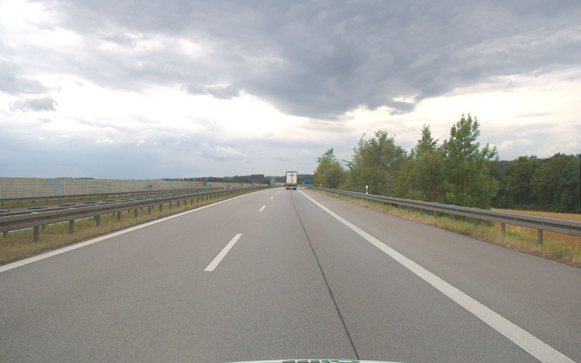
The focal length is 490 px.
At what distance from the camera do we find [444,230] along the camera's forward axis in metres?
15.6

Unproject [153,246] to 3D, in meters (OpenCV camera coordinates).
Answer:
(-3.27, 1.49, 11.23)

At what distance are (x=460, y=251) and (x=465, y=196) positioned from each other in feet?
81.7

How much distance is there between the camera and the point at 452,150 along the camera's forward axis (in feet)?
111

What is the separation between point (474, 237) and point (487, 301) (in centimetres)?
794

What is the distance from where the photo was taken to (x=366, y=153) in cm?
4639

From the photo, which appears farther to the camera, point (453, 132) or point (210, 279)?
point (453, 132)

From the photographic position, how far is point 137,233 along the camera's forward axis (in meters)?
14.0

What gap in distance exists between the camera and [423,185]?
40311 mm

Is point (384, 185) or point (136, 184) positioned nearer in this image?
point (384, 185)

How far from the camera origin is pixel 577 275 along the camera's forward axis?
817 centimetres

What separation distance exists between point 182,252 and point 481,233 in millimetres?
8585

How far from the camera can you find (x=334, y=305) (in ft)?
19.9

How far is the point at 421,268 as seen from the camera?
28.8 ft

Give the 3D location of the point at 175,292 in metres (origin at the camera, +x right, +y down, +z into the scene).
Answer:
(-1.67, 1.51, 6.81)

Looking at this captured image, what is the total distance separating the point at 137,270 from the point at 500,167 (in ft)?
89.8

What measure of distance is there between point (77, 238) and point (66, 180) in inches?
1533

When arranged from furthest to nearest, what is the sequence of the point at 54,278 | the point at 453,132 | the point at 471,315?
the point at 453,132 → the point at 54,278 → the point at 471,315

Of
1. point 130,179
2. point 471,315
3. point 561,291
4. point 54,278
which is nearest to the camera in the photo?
point 471,315

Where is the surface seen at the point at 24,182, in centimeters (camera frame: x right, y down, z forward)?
(-2242, 35, 4040)

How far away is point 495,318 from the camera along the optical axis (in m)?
5.58

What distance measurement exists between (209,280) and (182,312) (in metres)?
1.84

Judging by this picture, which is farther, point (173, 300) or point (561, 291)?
point (561, 291)
